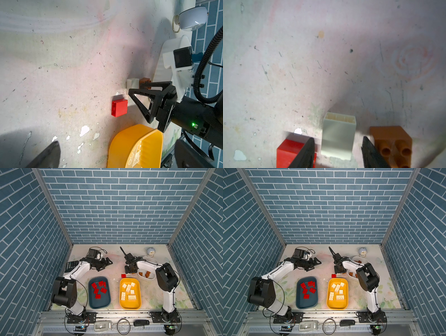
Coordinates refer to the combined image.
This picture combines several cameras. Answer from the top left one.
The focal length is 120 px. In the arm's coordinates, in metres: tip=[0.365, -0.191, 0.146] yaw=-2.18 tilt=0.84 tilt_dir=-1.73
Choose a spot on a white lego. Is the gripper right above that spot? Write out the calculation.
White lego: pixel (132, 83)
Where the gripper would land: (55, 102)
Gap right in the image ≈ 0.174 m
Gap up in the image ≈ 0.007 m
Image right, in the arm's axes = (cos(yaw), sin(yaw)) = (cos(-2.18), sin(-2.18)) = (-0.572, -0.820)
Image up, in the arm's axes = (-sin(yaw), cos(yaw)) = (0.820, -0.572)
Move = gap right × image right + gap up × image up = 0.174 × (-0.572, -0.820) + 0.007 × (0.820, -0.572) = (-0.094, -0.147) m
Target = tip + move = (0.365, -0.191) + (-0.094, -0.147) = (0.271, -0.338) m
Length of the move = √((-0.094)² + (-0.147)²) = 0.174 m
Lined up (within 0.02 m)? 0.174 ≥ 0.02, so no
